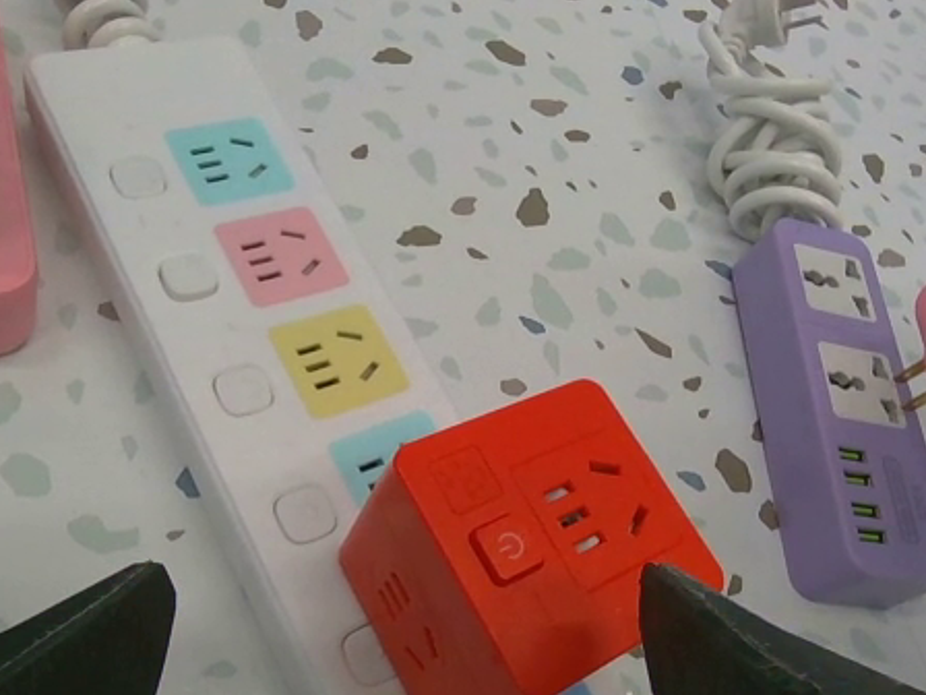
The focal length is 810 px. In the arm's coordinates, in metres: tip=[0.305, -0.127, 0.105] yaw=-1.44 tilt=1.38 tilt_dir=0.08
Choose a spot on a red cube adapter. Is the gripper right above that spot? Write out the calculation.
Red cube adapter: pixel (501, 545)
Spot straight below the gripper: (343, 672)
Gap right in the picture ≈ 0.022 m
Gap up in the picture ≈ 0.011 m
Picture right, in the arm's axes = (cos(yaw), sin(yaw)) = (cos(-1.44), sin(-1.44)) = (0.130, -0.991)
Picture up, in the arm's axes = (-sin(yaw), cos(yaw)) = (0.991, 0.130)
Move = gap right × picture right + gap up × picture up = 0.022 × (0.130, -0.991) + 0.011 × (0.991, 0.130) = (0.014, -0.020) m
Goal = tip + move = (0.305, -0.127) + (0.014, -0.020) = (0.319, -0.147) m
Length of the move = √(0.014² + (-0.020)²) = 0.024 m
Lined up (within 0.02 m)? 0.024 ≥ 0.02, so no
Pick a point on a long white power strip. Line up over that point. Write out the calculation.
Long white power strip: pixel (275, 344)
Spot straight below the gripper: (343, 672)
Gap right in the picture ≈ -0.026 m
Gap up in the picture ≈ 0.095 m
Picture right, in the arm's axes = (cos(yaw), sin(yaw)) = (cos(-1.44), sin(-1.44)) = (0.130, -0.991)
Picture up, in the arm's axes = (-sin(yaw), cos(yaw)) = (0.991, 0.130)
Move = gap right × picture right + gap up × picture up = -0.026 × (0.130, -0.991) + 0.095 × (0.991, 0.130) = (0.091, 0.038) m
Goal = tip + move = (0.305, -0.127) + (0.091, 0.038) = (0.396, -0.089) m
Length of the move = √(0.091² + 0.038²) = 0.099 m
Lined up already (within 0.02 m)? 0.099 ≥ 0.02, so no
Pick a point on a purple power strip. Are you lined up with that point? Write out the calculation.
Purple power strip: pixel (862, 524)
Spot straight below the gripper: (343, 672)
Gap right in the picture ≈ 0.177 m
Gap up in the picture ≈ 0.062 m
Picture right, in the arm's axes = (cos(yaw), sin(yaw)) = (cos(-1.44), sin(-1.44)) = (0.130, -0.991)
Picture up, in the arm's axes = (-sin(yaw), cos(yaw)) = (0.991, 0.130)
Move = gap right × picture right + gap up × picture up = 0.177 × (0.130, -0.991) + 0.062 × (0.991, 0.130) = (0.084, -0.167) m
Goal = tip + move = (0.305, -0.127) + (0.084, -0.167) = (0.389, -0.294) m
Length of the move = √(0.084² + (-0.167)²) = 0.187 m
Lined up (within 0.02 m)? 0.187 ≥ 0.02, so no
